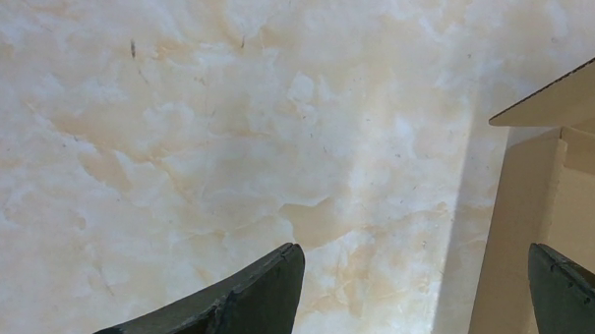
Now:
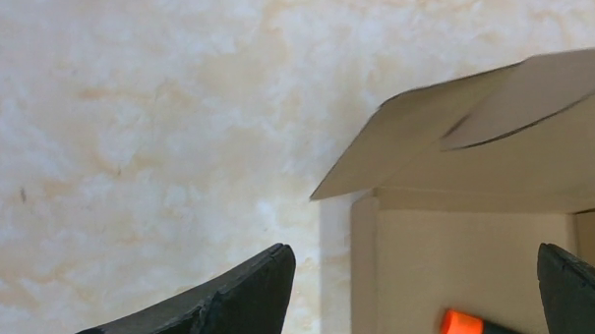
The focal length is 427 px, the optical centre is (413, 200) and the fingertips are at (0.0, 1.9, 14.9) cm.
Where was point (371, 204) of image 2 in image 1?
[553, 148]
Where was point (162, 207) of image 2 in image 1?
[285, 99]
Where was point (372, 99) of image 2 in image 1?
[561, 15]
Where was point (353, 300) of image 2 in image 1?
[484, 268]
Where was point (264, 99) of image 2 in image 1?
out of view
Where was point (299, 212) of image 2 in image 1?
[443, 142]
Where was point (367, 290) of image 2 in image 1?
[516, 261]
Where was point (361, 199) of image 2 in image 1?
[532, 141]
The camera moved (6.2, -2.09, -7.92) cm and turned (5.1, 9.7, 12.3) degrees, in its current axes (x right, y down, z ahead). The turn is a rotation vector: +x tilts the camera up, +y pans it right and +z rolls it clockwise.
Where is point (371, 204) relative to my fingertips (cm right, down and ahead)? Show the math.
Match in image 1: (553, 148)
Lens distortion: small
Without the rotation = (553, 148) rotated by (-5.1, -9.7, -12.3) degrees = (467, 168)
Shift in x = 467 - 371 = 96 px
Pixels from centre = 467 - 413 = 54 px
Depth = (focal length * move right - pixels from centre * move ahead) / shift = (427 * 6.2 - 54 * (-7.92)) / 96 = (2647.4 - (-427.68)) / 96 = 3075.08 / 96 = 32.0 cm
Right of the camera = (x - centre x) * depth / focal length = (371 - 413) * 32.0 / 427 = -3.1 cm
Down from the camera = (y - centre y) * depth / focal length = (204 - 200) * 32.0 / 427 = 0.3 cm
Offset = (right, down, depth) - fingertips = (-3.1, 0.3, 32.0) - (0.0, 1.9, 14.9) = (-3.1, -1.6, 17.1) cm
Between the fingers? no
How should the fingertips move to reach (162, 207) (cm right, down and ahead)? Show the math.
Match in image 1: (285, 99)
Lens distortion: small
Without the rotation = (285, 99) rotated by (-5.1, -9.7, -12.3) degrees = (188, 171)
Shift in y = 171 - 207 = -36 px
Pixels from centre = 171 - 200 = -29 px
Depth = (focal length * move down - pixels from centre * move ahead) / shift = (427 * (-2.09) - (-29) * (-7.92)) / (-36) = (-892.43 - 229.68) / (-36) = -1122.11 / (-36) = 31.2 cm
Right of the camera ~ -18.6 cm
Down from the camera ~ 0.5 cm
Offset = (right, down, depth) - fingertips = (-18.6, 0.5, 31.2) - (0.0, 1.9, 14.9) = (-18.6, -1.4, 16.3) cm
Between the fingers? no
